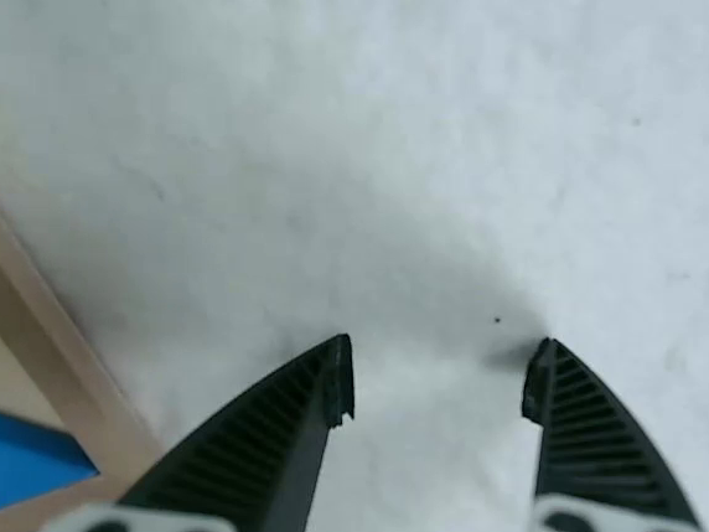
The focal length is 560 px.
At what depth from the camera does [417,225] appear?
114mm

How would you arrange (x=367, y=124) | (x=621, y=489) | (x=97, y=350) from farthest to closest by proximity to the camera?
(x=97, y=350), (x=367, y=124), (x=621, y=489)

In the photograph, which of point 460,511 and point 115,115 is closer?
point 115,115

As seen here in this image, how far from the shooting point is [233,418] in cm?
9.5

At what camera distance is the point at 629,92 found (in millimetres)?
103

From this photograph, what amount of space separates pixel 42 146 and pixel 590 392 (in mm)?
114

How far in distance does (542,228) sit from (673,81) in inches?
1.40

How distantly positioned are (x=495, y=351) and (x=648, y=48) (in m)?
0.067

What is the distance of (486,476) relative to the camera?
13.8 cm

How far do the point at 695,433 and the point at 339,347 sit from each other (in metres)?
0.089

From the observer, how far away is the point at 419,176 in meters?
0.110

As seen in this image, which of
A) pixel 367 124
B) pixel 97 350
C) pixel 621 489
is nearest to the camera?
pixel 621 489

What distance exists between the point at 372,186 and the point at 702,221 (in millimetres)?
68

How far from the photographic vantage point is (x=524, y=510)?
14.0 cm

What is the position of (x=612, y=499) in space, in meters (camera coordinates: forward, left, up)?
(0.083, -0.039, -0.035)

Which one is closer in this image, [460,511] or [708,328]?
[708,328]

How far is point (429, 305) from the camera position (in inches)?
4.72

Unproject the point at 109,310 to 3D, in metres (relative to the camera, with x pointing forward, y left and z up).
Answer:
(0.123, 0.053, -0.010)

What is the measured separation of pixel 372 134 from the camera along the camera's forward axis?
108 millimetres

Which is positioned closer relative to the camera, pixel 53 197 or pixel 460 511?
pixel 53 197

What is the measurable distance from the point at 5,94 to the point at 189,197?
37 millimetres

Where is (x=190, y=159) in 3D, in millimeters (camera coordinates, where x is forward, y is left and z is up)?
(111, 32, 21)

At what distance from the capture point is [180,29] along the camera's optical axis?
103 mm
